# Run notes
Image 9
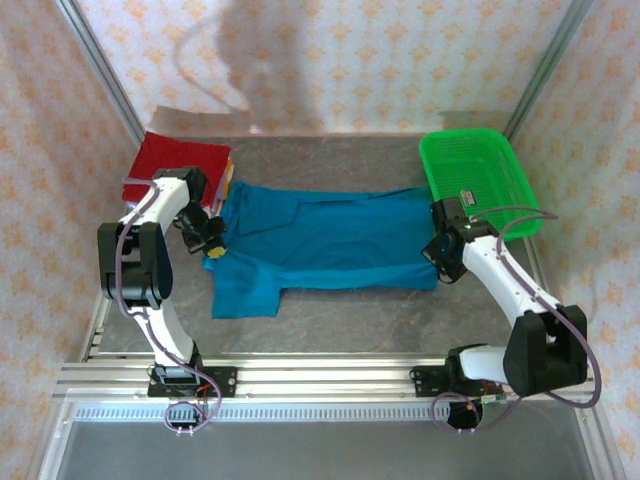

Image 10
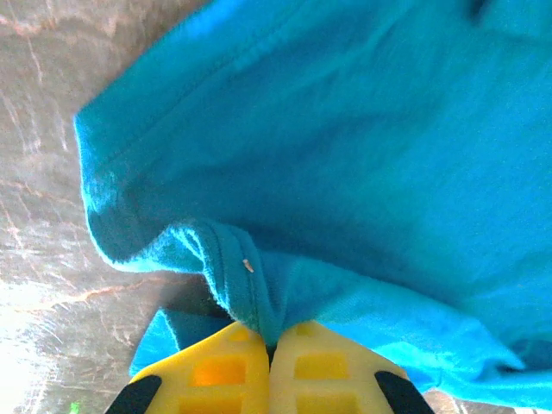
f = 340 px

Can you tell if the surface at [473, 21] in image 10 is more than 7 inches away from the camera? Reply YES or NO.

NO

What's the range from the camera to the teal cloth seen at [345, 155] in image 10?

about 5 inches

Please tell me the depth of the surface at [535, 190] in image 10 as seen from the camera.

about 6 inches

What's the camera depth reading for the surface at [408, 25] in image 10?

about 4 inches

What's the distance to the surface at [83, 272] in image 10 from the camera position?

about 6 inches

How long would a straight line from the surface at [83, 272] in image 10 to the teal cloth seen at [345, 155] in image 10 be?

about 5 inches

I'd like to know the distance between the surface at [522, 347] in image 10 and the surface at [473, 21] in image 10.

about 8 inches

